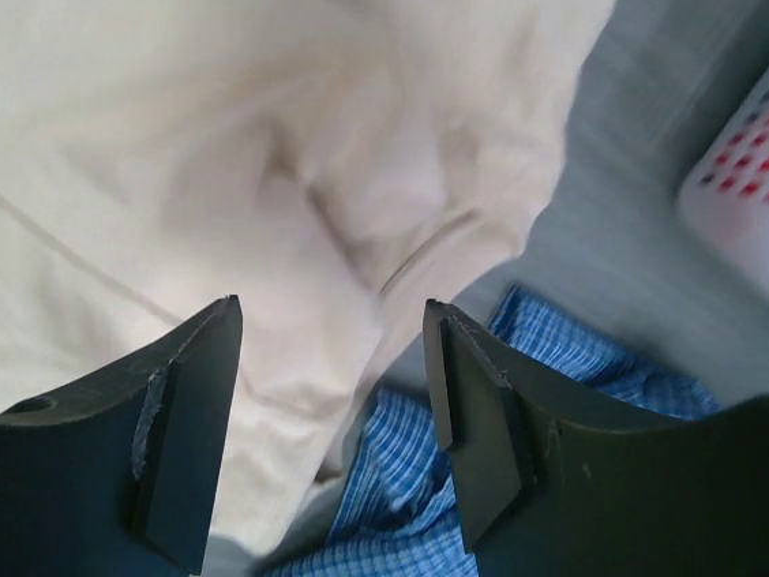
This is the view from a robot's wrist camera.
In the left-right direction, the tan cloth at <304, 119> is displaced from the claw by 1.4 cm to the left.
Counting only the direction the gripper points, the tan cloth at <304, 119> is ahead of the jaw tips by 9.6 cm.
